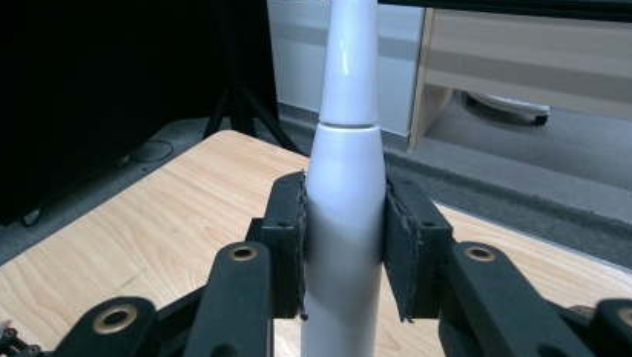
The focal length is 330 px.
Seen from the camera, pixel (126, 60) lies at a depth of 131.1 cm.
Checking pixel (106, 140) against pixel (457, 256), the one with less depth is pixel (457, 256).
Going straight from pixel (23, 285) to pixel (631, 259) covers 148.3 cm.
